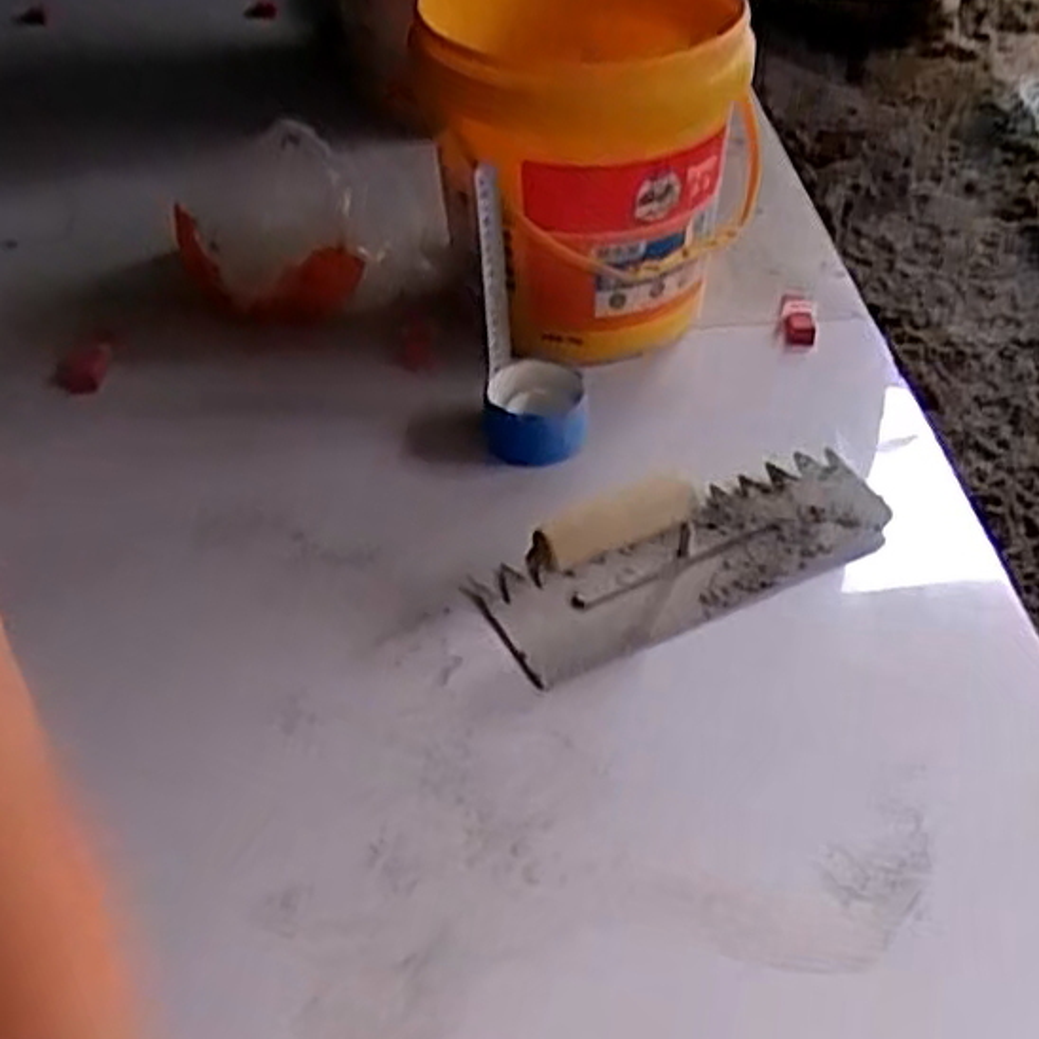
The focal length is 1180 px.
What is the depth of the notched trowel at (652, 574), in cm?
76.5
